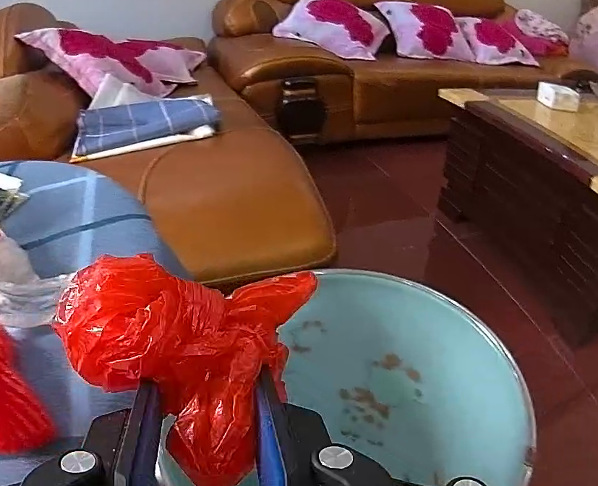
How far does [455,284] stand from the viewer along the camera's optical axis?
1251 millimetres

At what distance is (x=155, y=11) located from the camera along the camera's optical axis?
2170 millimetres

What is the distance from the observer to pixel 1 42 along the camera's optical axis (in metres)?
1.082

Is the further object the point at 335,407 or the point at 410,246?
the point at 410,246

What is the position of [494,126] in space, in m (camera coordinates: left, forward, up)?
(-0.580, 1.184, 0.332)

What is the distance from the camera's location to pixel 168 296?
11.1 centimetres

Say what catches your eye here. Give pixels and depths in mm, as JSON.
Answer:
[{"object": "light blue bin", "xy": [407, 370], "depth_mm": 333}, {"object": "knotted red plastic bag", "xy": [176, 333], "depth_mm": 109}]

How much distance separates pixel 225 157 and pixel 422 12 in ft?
5.838

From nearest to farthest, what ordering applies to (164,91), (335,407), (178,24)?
1. (335,407)
2. (164,91)
3. (178,24)

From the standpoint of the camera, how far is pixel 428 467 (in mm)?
325

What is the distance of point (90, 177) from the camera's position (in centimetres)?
41.7

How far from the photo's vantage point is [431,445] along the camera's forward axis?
32.3cm

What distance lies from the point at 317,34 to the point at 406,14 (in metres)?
0.597

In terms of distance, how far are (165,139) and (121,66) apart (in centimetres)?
46.9

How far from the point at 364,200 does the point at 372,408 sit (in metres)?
1.313

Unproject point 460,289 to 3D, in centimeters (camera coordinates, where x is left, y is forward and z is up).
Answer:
(-47.4, 123.3, -12.7)

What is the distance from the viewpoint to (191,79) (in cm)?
167.7

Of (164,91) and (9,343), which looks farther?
(164,91)
